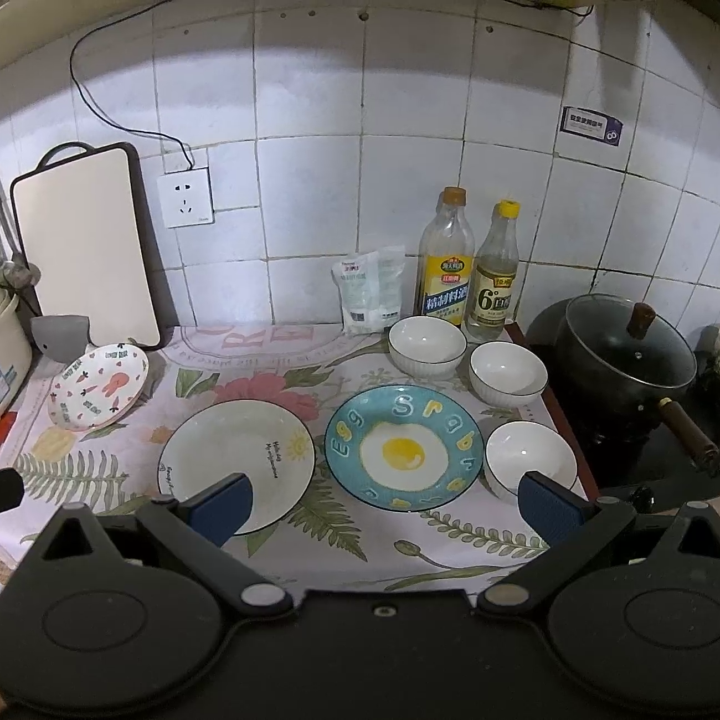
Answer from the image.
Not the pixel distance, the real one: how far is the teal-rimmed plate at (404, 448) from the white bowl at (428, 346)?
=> 20.1 cm
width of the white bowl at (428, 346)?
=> 12.0 cm
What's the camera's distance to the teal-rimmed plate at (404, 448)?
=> 54.0 cm
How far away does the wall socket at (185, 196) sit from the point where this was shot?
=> 54.5 cm
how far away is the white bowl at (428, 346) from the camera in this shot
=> 66.9 cm
